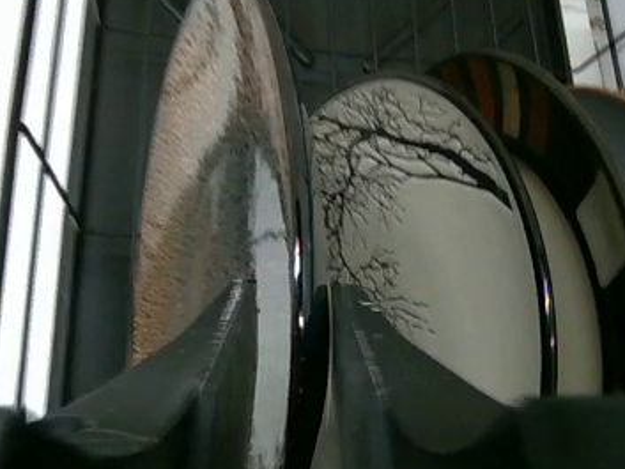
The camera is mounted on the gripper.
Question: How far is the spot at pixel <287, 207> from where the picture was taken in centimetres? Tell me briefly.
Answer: Somewhere near 14.7 centimeters.

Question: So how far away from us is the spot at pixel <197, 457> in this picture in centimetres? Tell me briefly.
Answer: Depth: 8.6 centimeters.

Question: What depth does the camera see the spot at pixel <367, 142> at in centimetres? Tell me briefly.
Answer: 28.0 centimeters.

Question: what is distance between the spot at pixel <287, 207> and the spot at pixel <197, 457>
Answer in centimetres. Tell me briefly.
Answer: Looks like 7.0 centimeters.

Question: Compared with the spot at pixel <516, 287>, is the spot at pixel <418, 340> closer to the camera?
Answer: No

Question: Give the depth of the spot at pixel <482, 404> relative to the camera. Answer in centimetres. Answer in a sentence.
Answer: The camera is 8.2 centimeters from the spot at pixel <482, 404>.

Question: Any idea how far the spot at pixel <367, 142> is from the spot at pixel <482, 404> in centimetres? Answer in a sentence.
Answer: It comes to 20.6 centimeters.

